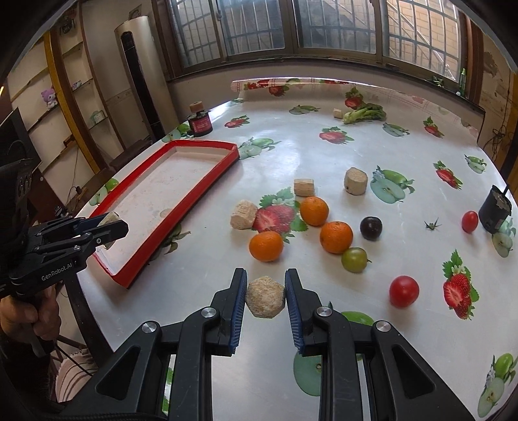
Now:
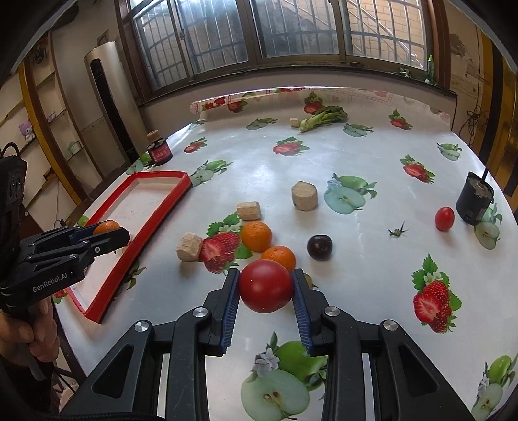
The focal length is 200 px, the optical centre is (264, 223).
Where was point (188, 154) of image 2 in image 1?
[230, 129]
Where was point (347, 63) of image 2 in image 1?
[383, 64]
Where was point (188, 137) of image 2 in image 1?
[227, 114]
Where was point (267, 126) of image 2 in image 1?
[310, 113]
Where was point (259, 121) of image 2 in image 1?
[301, 107]
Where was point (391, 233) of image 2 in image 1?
[427, 226]
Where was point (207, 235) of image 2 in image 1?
[260, 206]
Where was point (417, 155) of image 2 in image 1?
[448, 162]
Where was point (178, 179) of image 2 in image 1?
[225, 150]
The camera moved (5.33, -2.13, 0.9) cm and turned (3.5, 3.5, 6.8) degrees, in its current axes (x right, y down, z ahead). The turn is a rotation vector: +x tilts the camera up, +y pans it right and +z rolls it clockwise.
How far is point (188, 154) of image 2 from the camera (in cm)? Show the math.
In image 1: (230, 129)
Lens distortion: too large to triangulate
Depth by eye ≈ 46.2 cm
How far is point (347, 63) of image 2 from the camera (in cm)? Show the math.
In image 1: (383, 64)
Lens distortion: too large to triangulate
Depth by eye ≈ 87.8 cm
